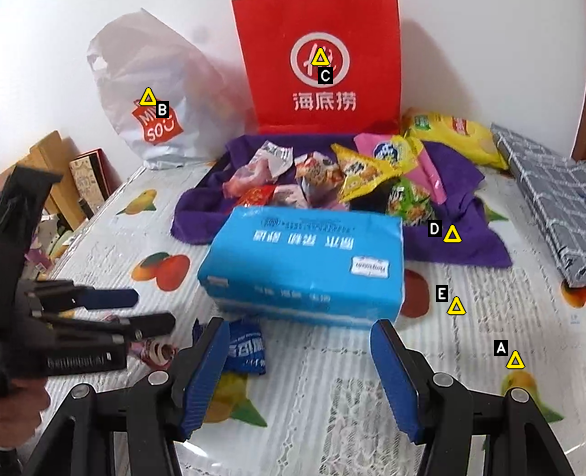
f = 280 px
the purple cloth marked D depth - 23cm.
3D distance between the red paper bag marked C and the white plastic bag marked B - 27cm.
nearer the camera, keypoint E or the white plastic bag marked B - Keypoint E.
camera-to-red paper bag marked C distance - 33cm.
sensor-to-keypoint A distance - 16cm.
